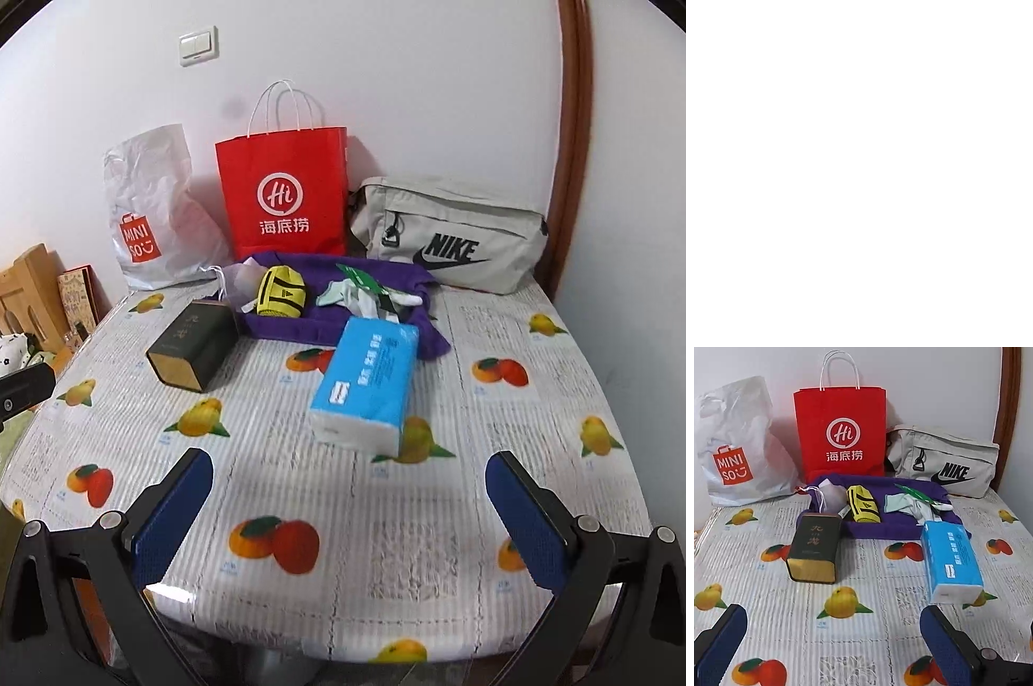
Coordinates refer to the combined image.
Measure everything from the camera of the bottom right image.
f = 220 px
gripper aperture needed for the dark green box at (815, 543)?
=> 79 millimeters.
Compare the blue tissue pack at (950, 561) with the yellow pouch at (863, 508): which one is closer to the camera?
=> The blue tissue pack.
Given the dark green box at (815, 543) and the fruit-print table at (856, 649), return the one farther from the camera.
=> The dark green box.
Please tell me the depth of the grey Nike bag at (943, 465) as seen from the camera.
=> 528 millimeters.
